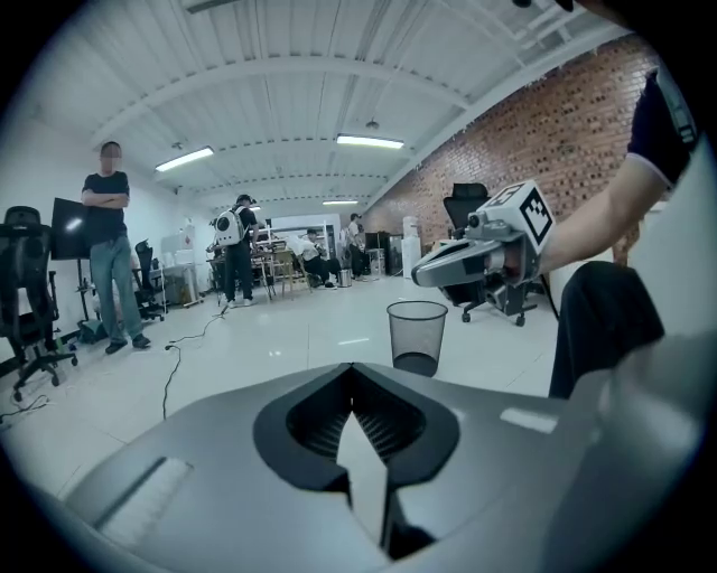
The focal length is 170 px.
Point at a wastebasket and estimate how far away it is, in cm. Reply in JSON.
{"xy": [417, 322], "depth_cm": 52.7}
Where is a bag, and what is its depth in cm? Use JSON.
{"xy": [230, 227], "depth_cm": 180.2}
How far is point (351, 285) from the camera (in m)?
3.169
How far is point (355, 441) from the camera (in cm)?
35.7
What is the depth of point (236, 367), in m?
0.710
